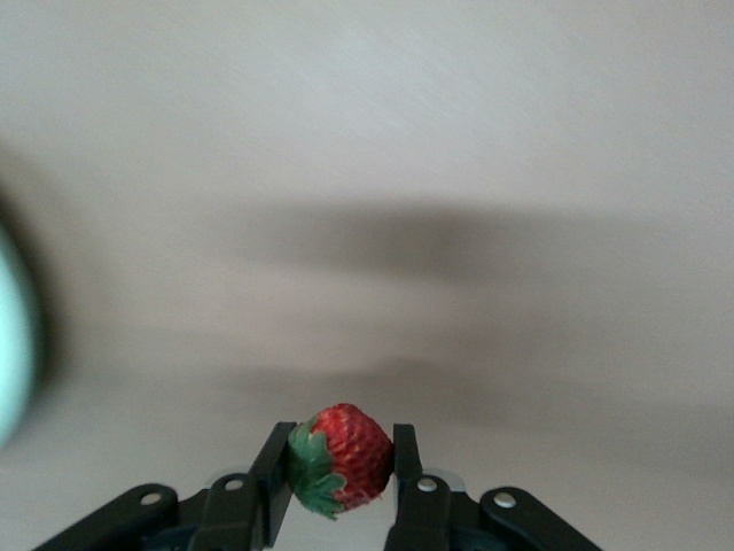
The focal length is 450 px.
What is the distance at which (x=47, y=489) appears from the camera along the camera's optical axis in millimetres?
256

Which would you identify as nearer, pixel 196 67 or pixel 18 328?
pixel 196 67

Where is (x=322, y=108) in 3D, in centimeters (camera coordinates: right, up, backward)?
(-2.0, 7.2, -18.6)

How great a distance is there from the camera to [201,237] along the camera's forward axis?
207 mm

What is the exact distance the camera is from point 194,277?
0.212 meters

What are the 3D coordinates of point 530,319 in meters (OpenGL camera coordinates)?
(0.073, -0.018, -0.203)

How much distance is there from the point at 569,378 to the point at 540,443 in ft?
0.124

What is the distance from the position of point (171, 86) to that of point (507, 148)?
14.5 centimetres

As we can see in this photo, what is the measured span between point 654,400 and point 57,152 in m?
0.300

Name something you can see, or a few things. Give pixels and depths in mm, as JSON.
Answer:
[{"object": "strawberry", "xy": [351, 448], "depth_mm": 134}]

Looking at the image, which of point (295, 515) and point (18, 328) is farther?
point (295, 515)

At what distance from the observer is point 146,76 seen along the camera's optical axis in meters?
0.189

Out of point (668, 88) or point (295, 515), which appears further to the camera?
point (295, 515)

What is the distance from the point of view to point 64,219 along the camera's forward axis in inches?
8.27

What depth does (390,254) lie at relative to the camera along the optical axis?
201 mm

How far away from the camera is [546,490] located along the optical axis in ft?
0.743

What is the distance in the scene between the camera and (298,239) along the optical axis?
203 mm

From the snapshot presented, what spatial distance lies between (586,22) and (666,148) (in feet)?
0.195
